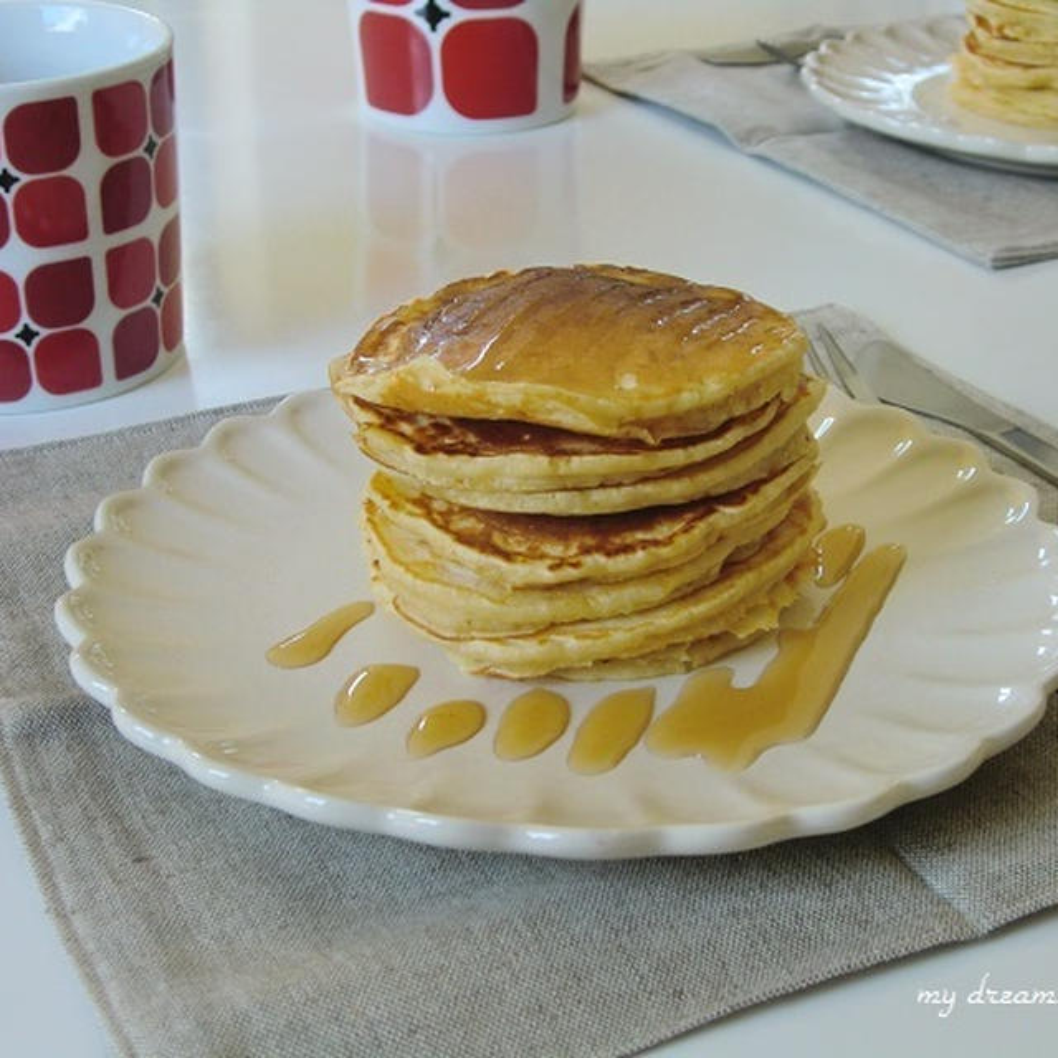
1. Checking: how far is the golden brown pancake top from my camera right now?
Around 25.8 inches.
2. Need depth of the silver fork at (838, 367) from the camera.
Around 33.5 inches.
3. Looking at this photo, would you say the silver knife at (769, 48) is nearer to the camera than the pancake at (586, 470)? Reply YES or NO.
NO.
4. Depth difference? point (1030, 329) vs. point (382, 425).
Around 9.6 inches.
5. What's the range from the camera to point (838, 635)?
Around 26.6 inches.
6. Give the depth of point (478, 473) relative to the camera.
Around 25.5 inches.
